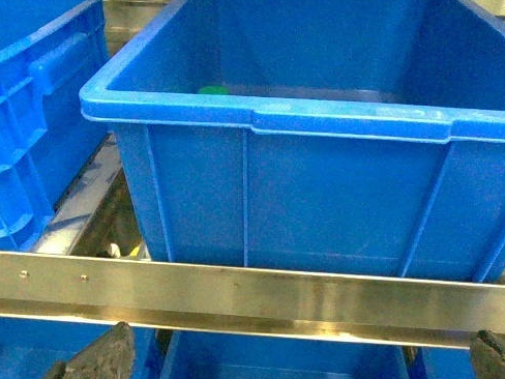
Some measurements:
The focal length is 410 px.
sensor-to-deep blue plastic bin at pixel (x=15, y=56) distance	341 mm.
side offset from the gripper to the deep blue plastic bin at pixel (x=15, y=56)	Left 214 mm.
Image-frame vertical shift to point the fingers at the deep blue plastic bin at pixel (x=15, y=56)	Up.
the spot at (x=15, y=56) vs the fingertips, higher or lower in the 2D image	Higher.
